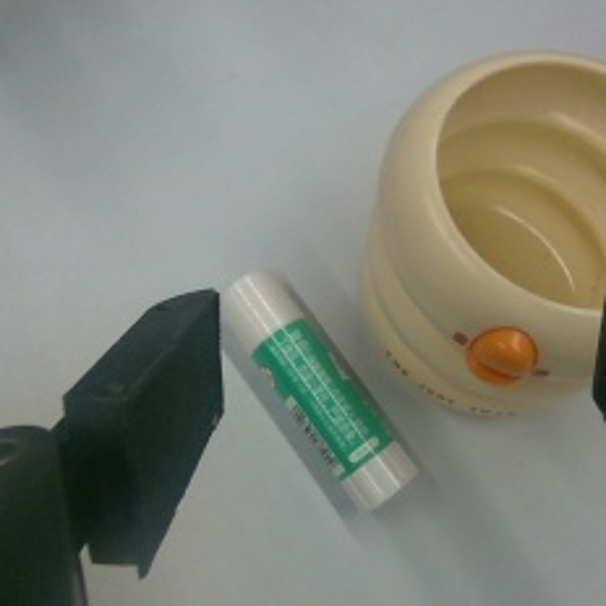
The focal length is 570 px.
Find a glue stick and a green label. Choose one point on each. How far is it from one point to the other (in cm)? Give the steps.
Glue stick: pixel (299, 359), depth ~ 20.5 cm
Green label: pixel (327, 406), depth ~ 20.0 cm
Gap across the image ~ 1.9 cm
Depth gap = 20.5 - 20.0 = 0.5 cm
Total distance = sqrt(gap across the image**2 + depth gap**2) = sqrt(1.9**2 + 0.5**2) = 2.0 cm
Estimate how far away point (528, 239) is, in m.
0.214
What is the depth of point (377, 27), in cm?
29.7
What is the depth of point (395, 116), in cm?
27.8
